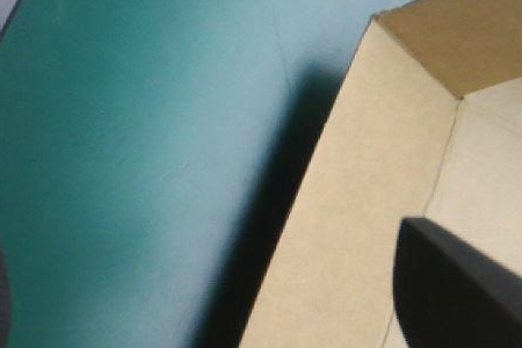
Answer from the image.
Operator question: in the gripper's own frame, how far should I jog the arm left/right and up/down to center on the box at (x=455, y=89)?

right 6.8 inches; down 1.8 inches

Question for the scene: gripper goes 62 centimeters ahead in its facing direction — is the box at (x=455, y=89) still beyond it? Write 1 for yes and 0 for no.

0

